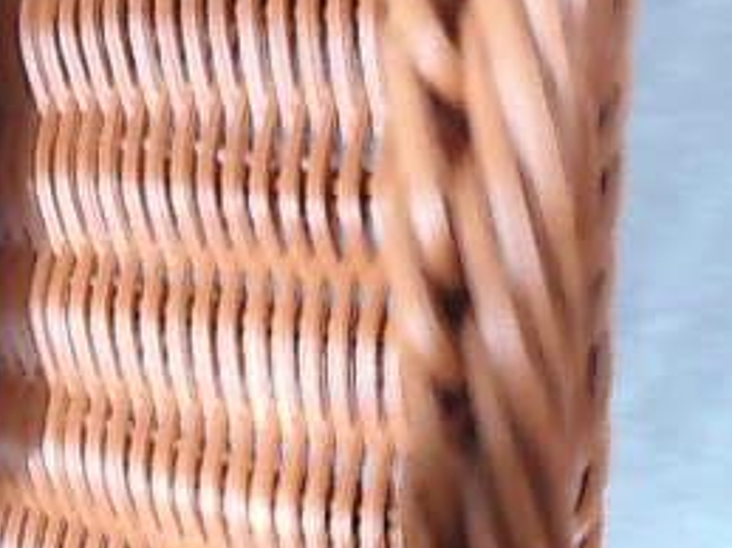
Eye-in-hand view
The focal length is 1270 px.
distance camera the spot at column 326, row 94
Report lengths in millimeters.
176 mm
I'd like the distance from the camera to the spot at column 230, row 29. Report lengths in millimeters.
187 mm
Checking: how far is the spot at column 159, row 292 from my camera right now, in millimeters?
199 mm
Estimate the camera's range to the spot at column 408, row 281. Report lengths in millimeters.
97 mm
